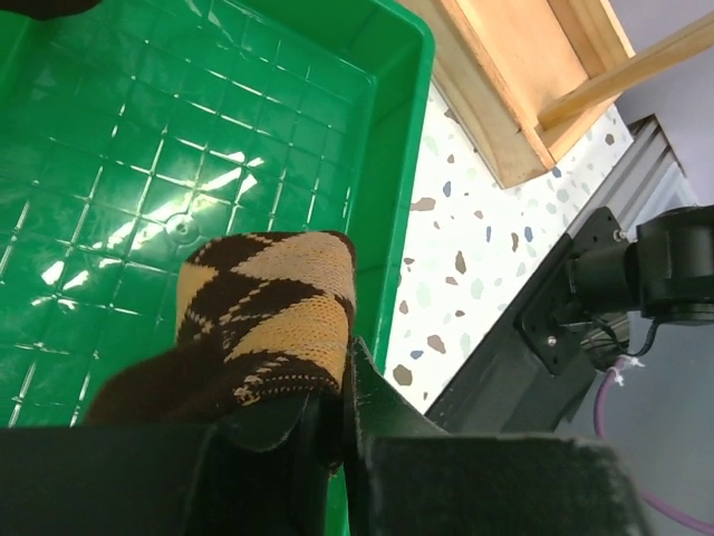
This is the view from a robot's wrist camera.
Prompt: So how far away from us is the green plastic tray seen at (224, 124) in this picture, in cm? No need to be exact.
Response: Roughly 29 centimetres from the viewpoint.

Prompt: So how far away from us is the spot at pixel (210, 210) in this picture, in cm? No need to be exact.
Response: Roughly 28 centimetres from the viewpoint.

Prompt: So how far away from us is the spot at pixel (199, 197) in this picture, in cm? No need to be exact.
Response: Roughly 27 centimetres from the viewpoint.

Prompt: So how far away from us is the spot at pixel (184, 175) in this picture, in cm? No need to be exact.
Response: Roughly 27 centimetres from the viewpoint.

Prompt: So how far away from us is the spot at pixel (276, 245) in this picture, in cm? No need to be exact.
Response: Roughly 14 centimetres from the viewpoint.

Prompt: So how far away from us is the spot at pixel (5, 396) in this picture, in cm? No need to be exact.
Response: Roughly 21 centimetres from the viewpoint.

